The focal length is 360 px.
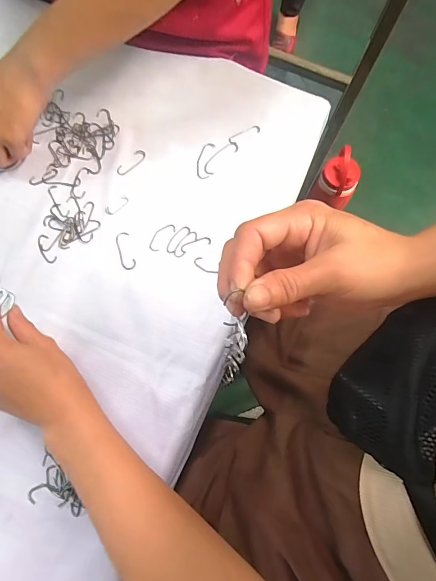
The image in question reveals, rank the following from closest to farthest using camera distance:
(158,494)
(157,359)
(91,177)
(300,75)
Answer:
(158,494), (157,359), (91,177), (300,75)

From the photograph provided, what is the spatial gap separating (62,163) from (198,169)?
160mm

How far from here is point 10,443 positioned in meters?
0.320

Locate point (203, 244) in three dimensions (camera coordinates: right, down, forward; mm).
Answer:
(-17, -49, 402)

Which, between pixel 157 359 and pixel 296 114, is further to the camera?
pixel 296 114

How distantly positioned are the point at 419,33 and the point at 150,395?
1.829 metres

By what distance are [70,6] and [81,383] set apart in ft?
1.023

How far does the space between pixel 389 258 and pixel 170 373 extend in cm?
22.7

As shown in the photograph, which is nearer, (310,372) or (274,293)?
(274,293)

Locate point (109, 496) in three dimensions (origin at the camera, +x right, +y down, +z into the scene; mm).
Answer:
(-74, 141, 231)

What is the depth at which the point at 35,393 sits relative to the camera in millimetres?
259

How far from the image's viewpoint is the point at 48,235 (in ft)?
1.286

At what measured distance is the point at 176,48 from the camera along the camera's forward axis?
0.466 m

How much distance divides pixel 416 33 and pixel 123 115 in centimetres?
160.6

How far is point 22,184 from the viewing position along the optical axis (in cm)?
41.1

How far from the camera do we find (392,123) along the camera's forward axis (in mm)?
1401

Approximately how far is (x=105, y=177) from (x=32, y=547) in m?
0.382

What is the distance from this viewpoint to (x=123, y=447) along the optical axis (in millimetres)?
262

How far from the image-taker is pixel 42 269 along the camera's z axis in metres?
0.378

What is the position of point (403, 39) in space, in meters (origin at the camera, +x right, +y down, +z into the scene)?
(0.694, -0.940, 1.487)

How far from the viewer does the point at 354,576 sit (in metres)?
0.312

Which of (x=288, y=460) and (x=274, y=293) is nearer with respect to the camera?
(x=274, y=293)

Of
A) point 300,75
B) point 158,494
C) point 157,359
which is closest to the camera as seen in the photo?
point 158,494
